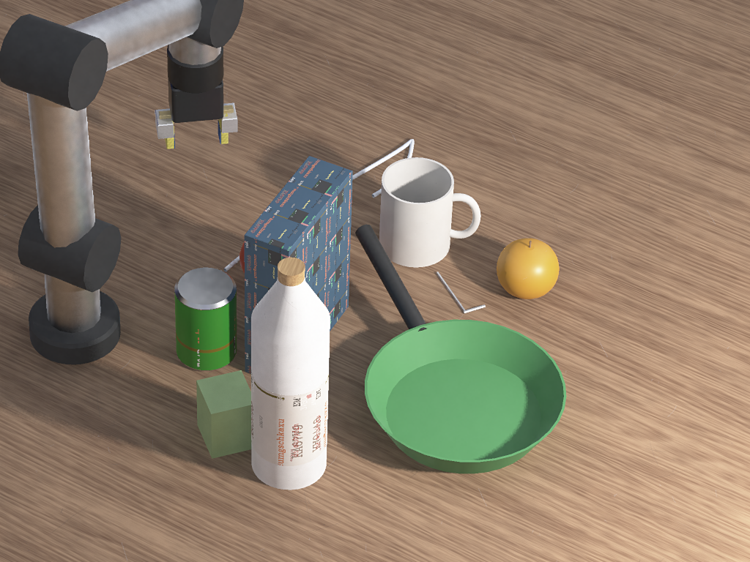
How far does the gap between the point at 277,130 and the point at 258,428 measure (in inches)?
25.32

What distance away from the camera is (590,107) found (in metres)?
3.662

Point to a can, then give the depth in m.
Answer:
[206,319], 3.200 m

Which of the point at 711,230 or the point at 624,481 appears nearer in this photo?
the point at 624,481

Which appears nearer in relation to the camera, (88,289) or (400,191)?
(88,289)

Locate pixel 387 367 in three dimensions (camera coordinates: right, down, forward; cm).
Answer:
(1.5, 10.5, 323.9)

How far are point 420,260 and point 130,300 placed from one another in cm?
37.0

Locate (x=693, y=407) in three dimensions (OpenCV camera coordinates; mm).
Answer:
(384, 152, 3243)

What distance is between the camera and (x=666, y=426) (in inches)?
126.65

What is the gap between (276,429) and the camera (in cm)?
305.9

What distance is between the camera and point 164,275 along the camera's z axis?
3388 mm

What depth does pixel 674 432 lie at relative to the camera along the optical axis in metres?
3.211

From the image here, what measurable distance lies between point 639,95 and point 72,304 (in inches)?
35.58

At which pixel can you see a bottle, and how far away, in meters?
(289, 381), 3.004 meters

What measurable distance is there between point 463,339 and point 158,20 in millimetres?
539

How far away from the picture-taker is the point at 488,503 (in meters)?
3.117

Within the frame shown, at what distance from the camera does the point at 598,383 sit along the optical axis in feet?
10.724

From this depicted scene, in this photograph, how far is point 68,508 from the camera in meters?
3.092

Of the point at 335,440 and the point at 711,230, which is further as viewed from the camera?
the point at 711,230
